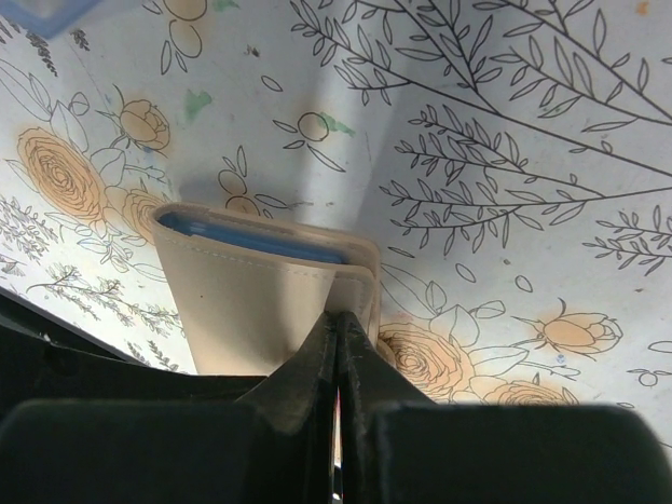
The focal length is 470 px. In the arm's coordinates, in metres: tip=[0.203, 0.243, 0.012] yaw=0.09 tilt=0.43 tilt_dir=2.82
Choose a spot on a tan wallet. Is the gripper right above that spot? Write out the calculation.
Tan wallet: at (255, 296)
Spot straight below the gripper: (350, 301)
Offset right in the image: about -0.027 m
Offset up in the image: about 0.006 m
Image right, in the arm's axes = (cos(yaw), sin(yaw)) = (cos(0.09), sin(0.09)) = (0.996, 0.090)
Image up, in the arm's axes = (-sin(yaw), cos(yaw)) = (-0.090, 0.996)
Move = offset right * image right + offset up * image up = -0.027 * (0.996, 0.090) + 0.006 * (-0.090, 0.996) = (-0.027, 0.004) m
Goal = tip + move = (0.203, 0.243) + (-0.027, 0.004) = (0.176, 0.247) m
Length of the move = sqrt((-0.027)^2 + 0.004^2) = 0.027 m
Lined up (within 0.02 m)? 0.027 >= 0.02, so no
